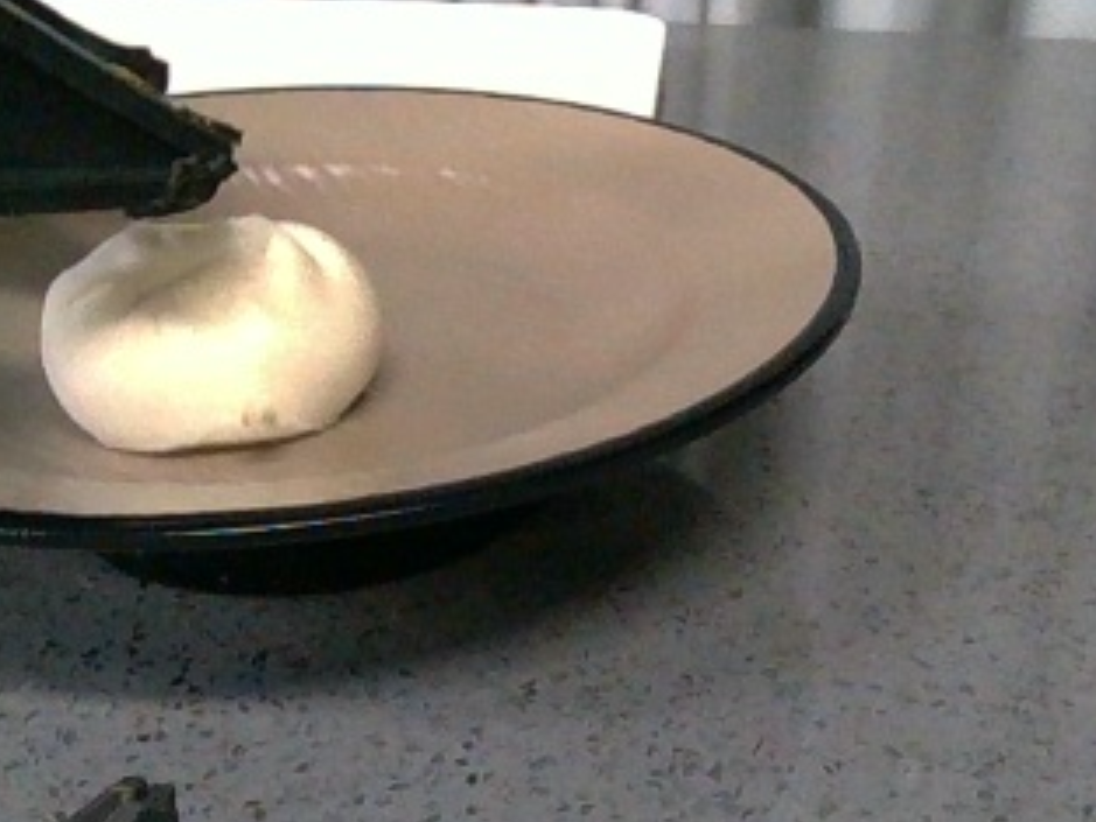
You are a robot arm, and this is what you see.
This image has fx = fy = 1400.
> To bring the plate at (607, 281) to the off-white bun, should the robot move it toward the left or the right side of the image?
Left.
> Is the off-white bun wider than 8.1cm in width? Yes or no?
No.
